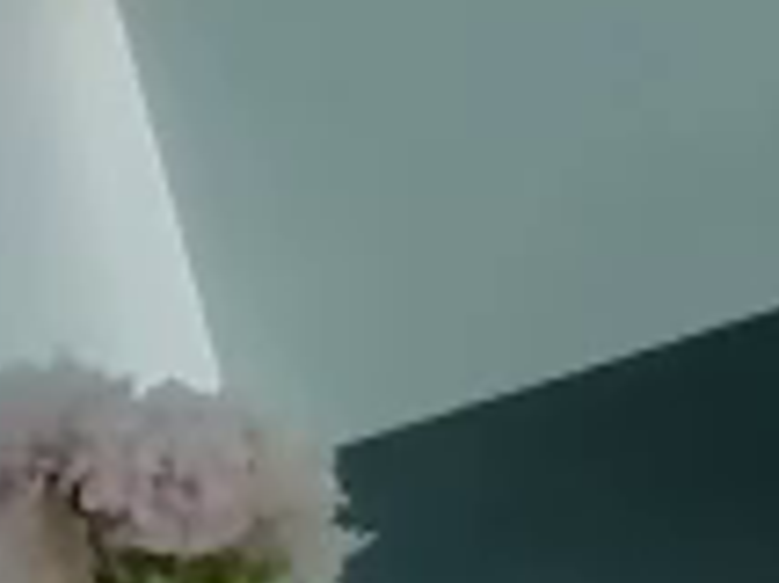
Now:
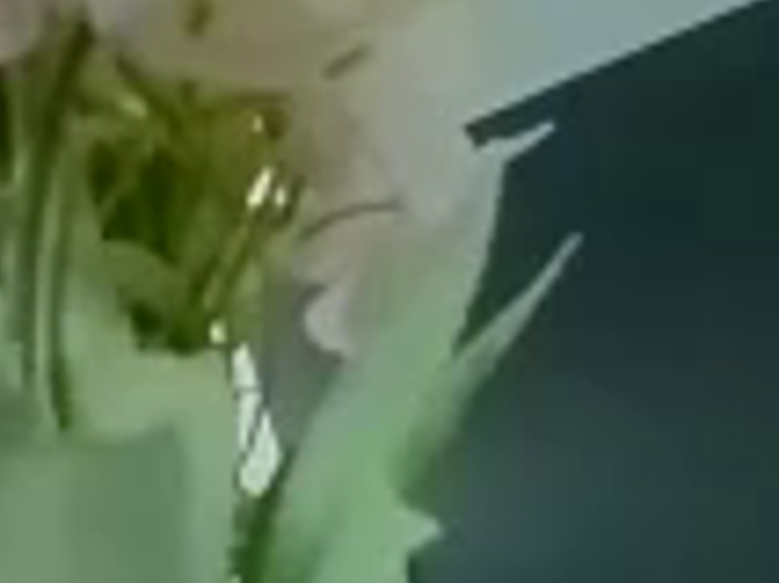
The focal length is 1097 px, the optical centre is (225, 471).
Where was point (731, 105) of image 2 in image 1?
[521, 442]
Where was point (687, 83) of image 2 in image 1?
[495, 425]
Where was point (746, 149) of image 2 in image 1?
[530, 470]
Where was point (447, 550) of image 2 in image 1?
out of view
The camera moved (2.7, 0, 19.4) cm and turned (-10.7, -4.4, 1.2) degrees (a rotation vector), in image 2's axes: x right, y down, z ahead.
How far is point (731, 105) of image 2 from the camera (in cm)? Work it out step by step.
Same point in image 1: (521, 442)
Lens distortion: too large to triangulate
Estimated depth ≈ 32.8 cm
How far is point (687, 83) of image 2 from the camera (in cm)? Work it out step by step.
Same point in image 1: (495, 425)
Lens distortion: too large to triangulate
Estimated depth ≈ 34.0 cm
